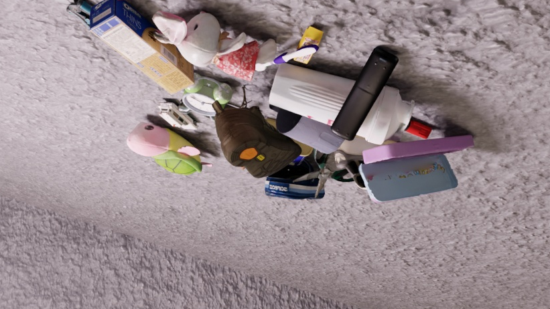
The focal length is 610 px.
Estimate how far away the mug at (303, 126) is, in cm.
111.3
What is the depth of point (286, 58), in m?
0.940
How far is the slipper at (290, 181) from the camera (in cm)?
135.0
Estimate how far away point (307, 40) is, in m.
0.913
